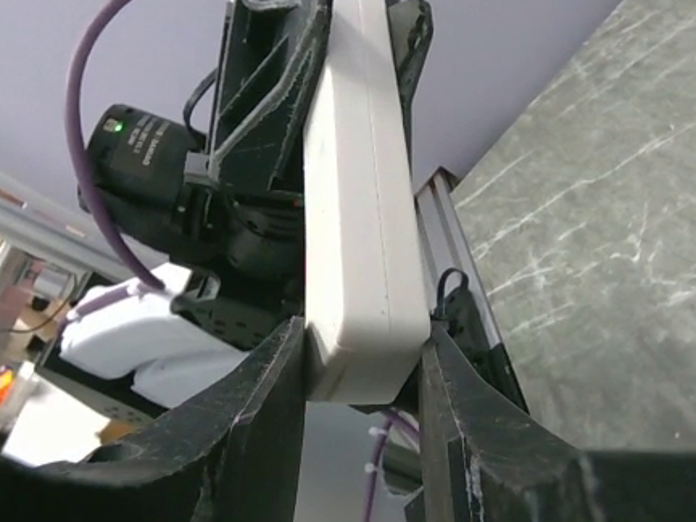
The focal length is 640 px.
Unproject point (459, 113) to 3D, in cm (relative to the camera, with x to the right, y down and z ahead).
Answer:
(11.7, -15.3, 65.2)

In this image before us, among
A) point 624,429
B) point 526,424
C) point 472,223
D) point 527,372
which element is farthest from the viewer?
point 472,223

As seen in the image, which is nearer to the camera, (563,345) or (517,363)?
(563,345)

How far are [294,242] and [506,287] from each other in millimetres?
257

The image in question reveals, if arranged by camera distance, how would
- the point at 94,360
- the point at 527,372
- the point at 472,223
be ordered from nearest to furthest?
the point at 527,372 → the point at 94,360 → the point at 472,223

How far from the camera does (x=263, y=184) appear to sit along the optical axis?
21.7cm

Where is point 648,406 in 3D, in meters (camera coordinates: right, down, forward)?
(0.168, 0.082, 0.344)

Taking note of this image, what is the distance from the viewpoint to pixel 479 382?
10.1 centimetres

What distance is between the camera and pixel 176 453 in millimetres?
75

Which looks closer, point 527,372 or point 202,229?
point 202,229

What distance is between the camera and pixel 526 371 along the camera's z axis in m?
0.44

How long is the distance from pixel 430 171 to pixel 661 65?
27.3cm

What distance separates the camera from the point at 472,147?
675mm

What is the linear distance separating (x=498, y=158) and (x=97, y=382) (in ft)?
1.35

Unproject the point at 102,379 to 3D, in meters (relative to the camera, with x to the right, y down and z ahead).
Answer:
(-0.196, 0.095, 0.519)

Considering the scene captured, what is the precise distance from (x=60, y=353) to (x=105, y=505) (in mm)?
509

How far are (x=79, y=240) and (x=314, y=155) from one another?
0.62 metres

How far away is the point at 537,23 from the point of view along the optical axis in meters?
0.60

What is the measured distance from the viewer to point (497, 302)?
1.667ft

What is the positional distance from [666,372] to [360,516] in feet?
0.94

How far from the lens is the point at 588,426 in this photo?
0.37m

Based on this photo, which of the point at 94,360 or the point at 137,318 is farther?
the point at 94,360

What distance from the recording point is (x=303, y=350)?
13.2cm
